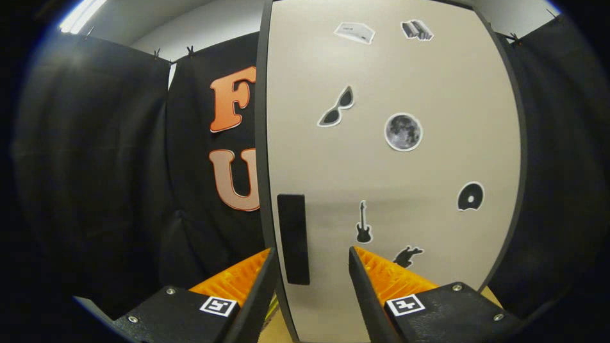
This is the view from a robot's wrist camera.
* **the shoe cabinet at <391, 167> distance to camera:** 0.23 meters.
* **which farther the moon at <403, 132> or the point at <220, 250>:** The point at <220, 250>.
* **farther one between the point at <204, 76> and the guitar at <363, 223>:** The point at <204, 76>.
